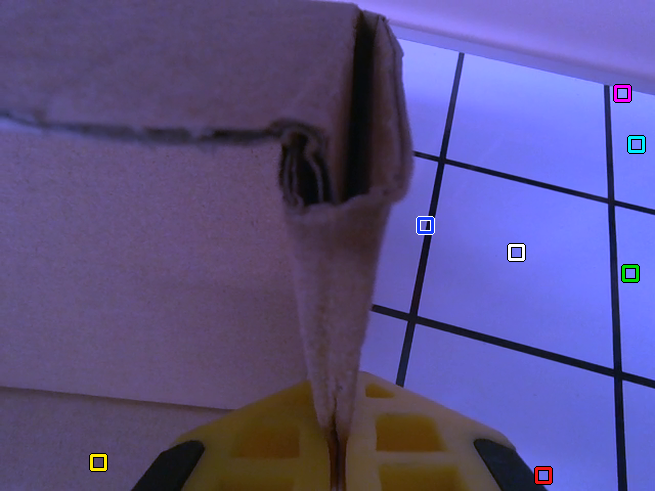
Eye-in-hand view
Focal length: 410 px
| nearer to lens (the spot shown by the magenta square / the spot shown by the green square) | The spot shown by the green square |
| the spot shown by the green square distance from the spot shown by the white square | 61 millimetres |
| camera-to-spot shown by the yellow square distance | 162 millimetres |
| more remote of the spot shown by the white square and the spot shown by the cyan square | The spot shown by the cyan square |
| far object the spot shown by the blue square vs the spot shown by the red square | The spot shown by the blue square |
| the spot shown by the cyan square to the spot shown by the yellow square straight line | 336 millimetres |
